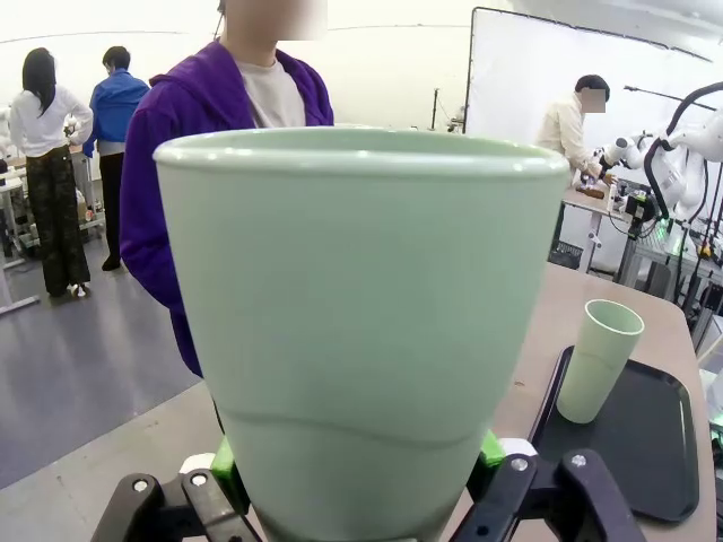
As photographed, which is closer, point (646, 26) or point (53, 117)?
point (53, 117)

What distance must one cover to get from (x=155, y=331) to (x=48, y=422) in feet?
2.854

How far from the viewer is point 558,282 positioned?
2.897ft

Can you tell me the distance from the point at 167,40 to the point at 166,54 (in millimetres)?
193

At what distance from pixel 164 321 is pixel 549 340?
216.6 cm

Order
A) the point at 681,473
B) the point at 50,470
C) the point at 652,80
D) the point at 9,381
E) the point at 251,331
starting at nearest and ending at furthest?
1. the point at 251,331
2. the point at 681,473
3. the point at 50,470
4. the point at 9,381
5. the point at 652,80

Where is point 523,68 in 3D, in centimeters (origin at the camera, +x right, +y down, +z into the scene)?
(151.8, -190.4, 313.1)

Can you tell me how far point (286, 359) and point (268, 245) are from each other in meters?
0.020

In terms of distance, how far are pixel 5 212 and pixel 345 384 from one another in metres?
3.908

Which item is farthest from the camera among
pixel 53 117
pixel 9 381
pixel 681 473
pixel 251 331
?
pixel 53 117

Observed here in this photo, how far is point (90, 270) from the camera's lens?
2747 millimetres

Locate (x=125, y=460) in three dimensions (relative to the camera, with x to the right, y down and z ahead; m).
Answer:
(-0.892, 0.702, 1.321)

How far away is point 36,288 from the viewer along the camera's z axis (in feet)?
7.829

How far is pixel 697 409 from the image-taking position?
46.9cm

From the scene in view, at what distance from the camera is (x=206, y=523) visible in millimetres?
79

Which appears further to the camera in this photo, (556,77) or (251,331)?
(556,77)

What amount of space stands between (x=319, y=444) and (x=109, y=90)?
2997 mm

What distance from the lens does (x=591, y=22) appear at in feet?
10.346

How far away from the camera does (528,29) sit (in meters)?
2.974

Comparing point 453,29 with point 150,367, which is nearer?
point 150,367

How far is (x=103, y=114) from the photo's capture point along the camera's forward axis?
89.49 inches

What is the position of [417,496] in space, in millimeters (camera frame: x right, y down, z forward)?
(15, 50, 86)

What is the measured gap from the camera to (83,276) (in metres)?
2.309
